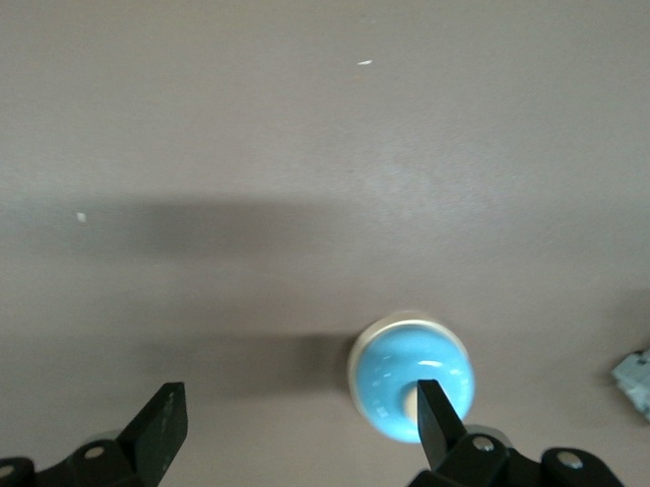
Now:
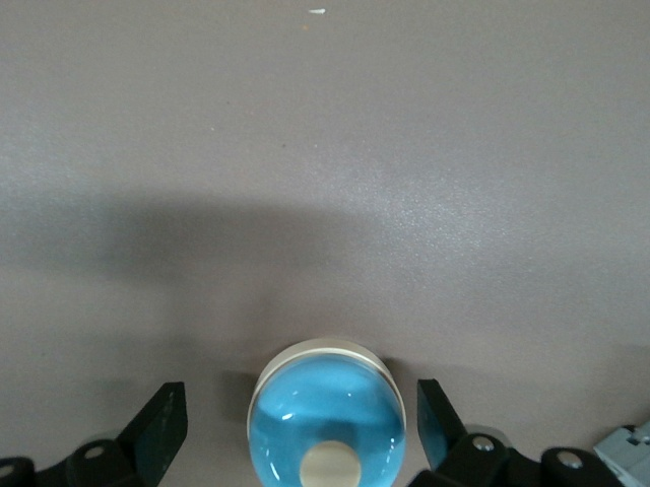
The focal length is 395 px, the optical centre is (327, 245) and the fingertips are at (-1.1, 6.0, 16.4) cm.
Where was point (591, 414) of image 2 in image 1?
[607, 346]
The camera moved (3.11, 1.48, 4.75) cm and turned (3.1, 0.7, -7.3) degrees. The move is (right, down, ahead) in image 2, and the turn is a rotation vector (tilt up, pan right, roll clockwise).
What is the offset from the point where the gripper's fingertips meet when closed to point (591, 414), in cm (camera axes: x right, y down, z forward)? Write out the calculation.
Same point in image 1: (607, 346)
Lens distortion: small, but the parallax is too slight for a reliable depth
Depth by eye ≈ 17.0 cm
Right of the camera ≈ 11.5 cm
Down from the camera ≈ 7.4 cm
From the fingertips = (right, down, depth) - fingertips = (11.5, 7.4, 17.0) - (-1.1, 6.0, 16.4) = (12.6, 1.4, 0.6) cm
Between the fingers? no
